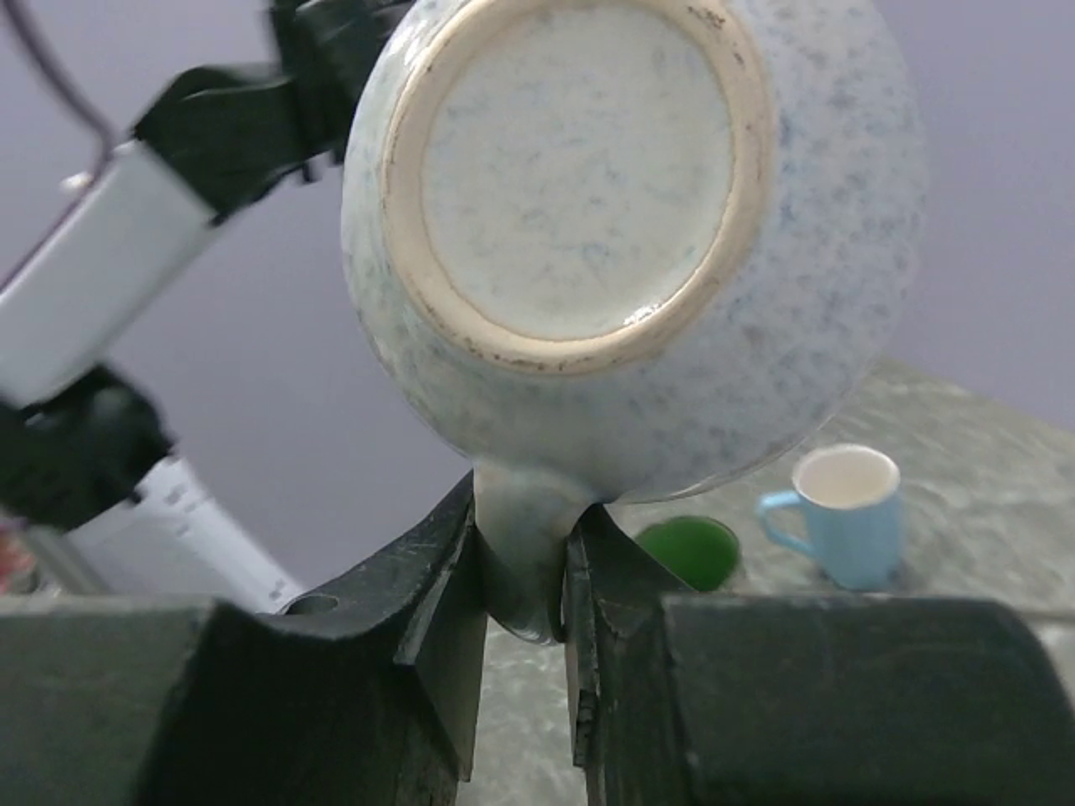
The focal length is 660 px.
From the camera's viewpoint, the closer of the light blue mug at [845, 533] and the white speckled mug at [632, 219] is the white speckled mug.
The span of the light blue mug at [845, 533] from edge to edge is 11.3 centimeters.
